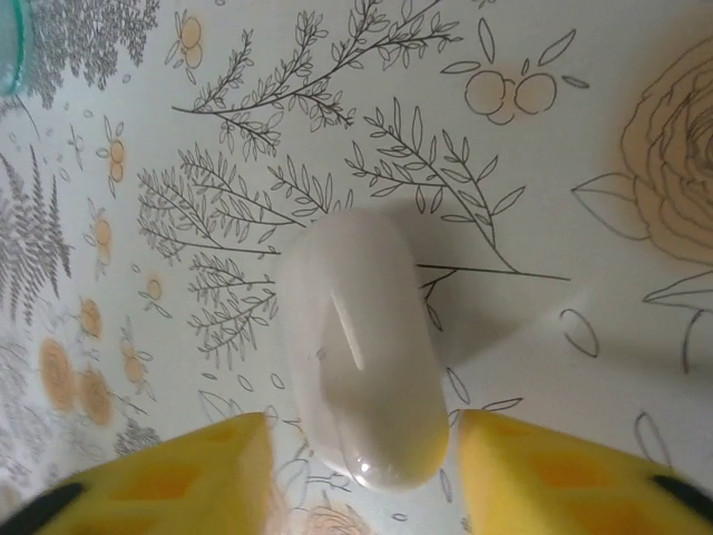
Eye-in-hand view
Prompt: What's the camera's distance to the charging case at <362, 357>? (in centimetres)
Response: About 8.3 centimetres from the camera.

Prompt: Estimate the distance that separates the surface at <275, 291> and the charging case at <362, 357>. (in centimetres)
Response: 5.9 centimetres

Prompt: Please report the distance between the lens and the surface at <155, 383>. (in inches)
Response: I'd say 7.1 inches.

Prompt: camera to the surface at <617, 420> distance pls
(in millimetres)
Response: About 87 millimetres.

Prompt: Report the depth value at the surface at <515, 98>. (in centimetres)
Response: Maybe 9.1 centimetres.

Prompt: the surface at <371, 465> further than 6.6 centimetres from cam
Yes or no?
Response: yes

